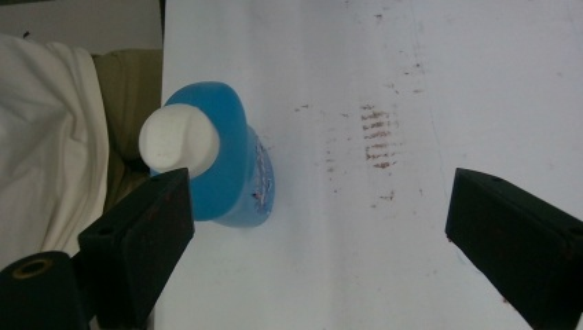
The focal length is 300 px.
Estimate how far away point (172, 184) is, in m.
0.084
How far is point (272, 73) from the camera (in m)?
0.342
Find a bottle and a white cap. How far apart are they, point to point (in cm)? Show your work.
Bottle: pixel (197, 136), depth ≈ 12.5 cm
White cap: pixel (179, 136), depth ≈ 11.9 cm
Gap across the image ≈ 0.5 cm
Depth gap = 12.5 − 11.9 = 0.6 cm
Distance = √(gap across the image² + depth gap²) = √(0.5² + 0.6²) = 0.8 cm
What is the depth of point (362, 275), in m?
0.293
